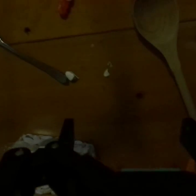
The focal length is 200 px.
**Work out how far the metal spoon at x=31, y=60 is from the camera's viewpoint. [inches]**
Approximately 12.0 in.

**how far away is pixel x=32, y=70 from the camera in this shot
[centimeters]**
Approximately 31.3 cm.

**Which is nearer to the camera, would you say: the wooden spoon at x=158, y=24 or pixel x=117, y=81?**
The wooden spoon at x=158, y=24.

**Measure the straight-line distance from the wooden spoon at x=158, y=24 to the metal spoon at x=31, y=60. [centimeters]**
Approximately 18.9 cm.

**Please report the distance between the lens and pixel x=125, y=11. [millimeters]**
Approximately 267 mm.

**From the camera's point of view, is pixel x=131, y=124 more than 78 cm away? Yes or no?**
No.

